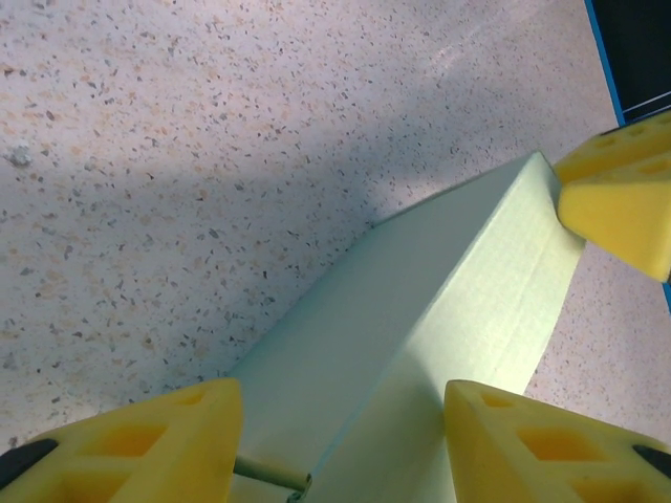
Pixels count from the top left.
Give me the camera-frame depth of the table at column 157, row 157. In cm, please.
17.0 centimetres
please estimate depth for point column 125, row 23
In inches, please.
6.9 inches
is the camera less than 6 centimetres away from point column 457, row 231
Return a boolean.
false
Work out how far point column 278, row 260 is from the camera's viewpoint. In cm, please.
19.4 centimetres
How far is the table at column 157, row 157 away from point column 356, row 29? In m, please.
0.167 metres
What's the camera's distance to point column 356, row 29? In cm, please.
26.5 centimetres
